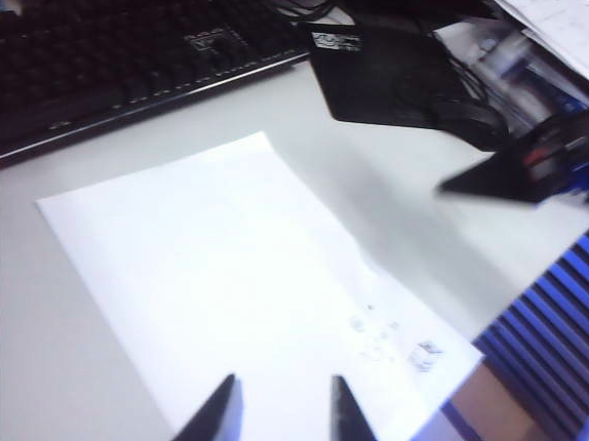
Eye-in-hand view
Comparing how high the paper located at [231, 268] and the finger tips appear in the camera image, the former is higher.
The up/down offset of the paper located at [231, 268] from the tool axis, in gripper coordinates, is 0.15 meters down.
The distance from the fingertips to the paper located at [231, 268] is 0.28 meters.
